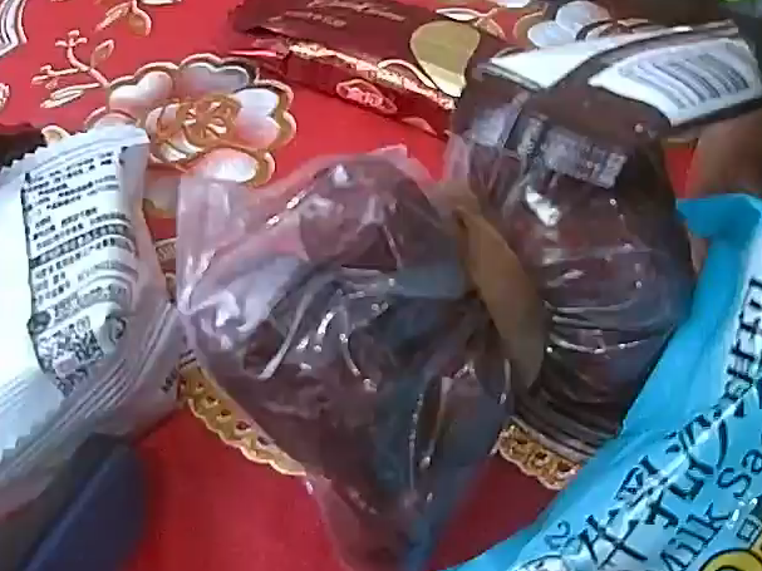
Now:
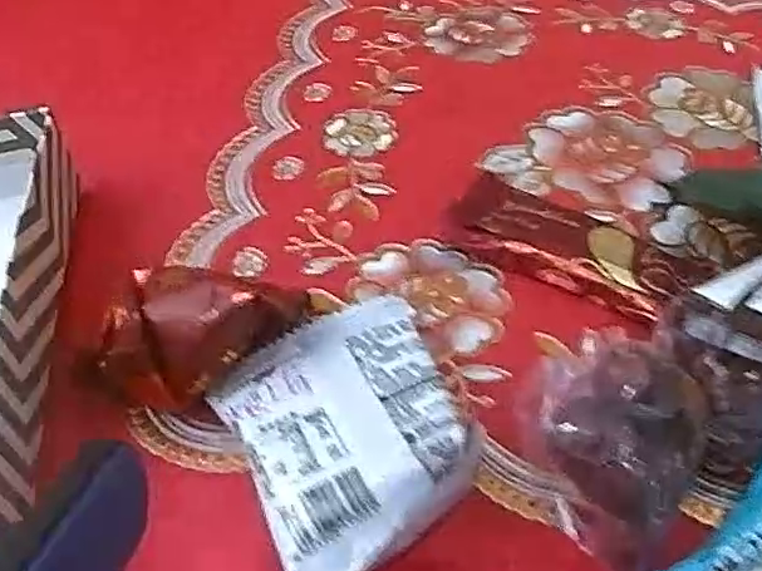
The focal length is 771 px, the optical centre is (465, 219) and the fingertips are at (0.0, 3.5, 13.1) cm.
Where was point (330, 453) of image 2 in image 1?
out of view
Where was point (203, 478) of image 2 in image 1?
out of view
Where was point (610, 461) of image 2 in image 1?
[288, 367]
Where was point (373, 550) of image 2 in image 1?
out of view
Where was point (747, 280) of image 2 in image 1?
[604, 47]
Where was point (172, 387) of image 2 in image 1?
out of view
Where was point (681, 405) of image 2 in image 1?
[473, 279]
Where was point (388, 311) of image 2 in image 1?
[101, 143]
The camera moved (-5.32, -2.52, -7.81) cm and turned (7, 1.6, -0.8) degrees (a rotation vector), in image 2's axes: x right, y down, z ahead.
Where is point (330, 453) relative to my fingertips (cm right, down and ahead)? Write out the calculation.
Same point in image 1: out of view, so can't triangulate
Depth ~ 17.4 cm
Right of the camera ~ -3.2 cm
Down from the camera ~ 5.5 cm
From the fingertips = (right, down, depth) - fingertips = (-3.2, 5.5, 17.4) - (0.0, 3.5, 13.1) = (-3.2, 2.0, 4.3) cm
Between the fingers? no
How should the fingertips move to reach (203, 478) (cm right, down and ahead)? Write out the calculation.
Same point in image 1: out of view, so can't triangulate
Depth ~ 19.0 cm
Right of the camera ~ -7.0 cm
Down from the camera ~ 7.0 cm
From the fingertips = (right, down, depth) - fingertips = (-7.0, 7.0, 19.0) - (0.0, 3.5, 13.1) = (-7.0, 3.5, 5.9) cm
Between the fingers? no
